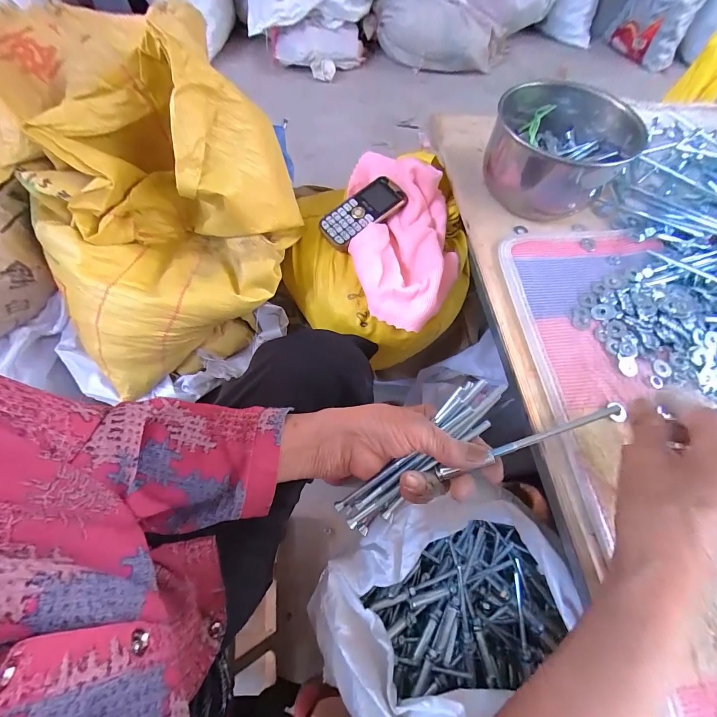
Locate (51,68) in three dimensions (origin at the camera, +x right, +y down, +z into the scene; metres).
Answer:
(-0.385, -0.364, 0.419)

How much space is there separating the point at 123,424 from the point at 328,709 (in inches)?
22.93

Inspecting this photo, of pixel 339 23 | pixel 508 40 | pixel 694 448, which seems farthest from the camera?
pixel 508 40

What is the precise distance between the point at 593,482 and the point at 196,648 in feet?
1.21

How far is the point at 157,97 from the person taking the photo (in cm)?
38.6

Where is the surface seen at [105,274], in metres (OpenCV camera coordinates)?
(-0.302, -0.100, 0.398)

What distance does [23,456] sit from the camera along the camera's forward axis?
0.21 m

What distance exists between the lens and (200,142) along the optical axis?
0.35 m

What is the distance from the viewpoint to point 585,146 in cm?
43.7

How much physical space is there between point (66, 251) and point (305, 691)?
2.466 feet

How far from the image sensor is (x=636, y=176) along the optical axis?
494 mm

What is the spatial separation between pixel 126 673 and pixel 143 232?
45.0cm

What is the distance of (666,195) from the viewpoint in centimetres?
46.0

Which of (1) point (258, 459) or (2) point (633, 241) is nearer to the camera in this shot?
(1) point (258, 459)

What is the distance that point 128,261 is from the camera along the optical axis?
1.355 ft

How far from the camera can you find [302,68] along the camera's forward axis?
137.9cm

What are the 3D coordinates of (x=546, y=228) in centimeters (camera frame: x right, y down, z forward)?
(24.0, -16.6, 42.6)

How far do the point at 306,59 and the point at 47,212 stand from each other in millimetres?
1390

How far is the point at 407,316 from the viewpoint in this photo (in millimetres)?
433

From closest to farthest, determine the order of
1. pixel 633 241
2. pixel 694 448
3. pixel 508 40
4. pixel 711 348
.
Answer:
pixel 694 448, pixel 711 348, pixel 633 241, pixel 508 40

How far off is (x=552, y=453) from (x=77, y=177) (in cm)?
57.2

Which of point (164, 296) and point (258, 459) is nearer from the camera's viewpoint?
point (258, 459)

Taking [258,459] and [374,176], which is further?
[374,176]
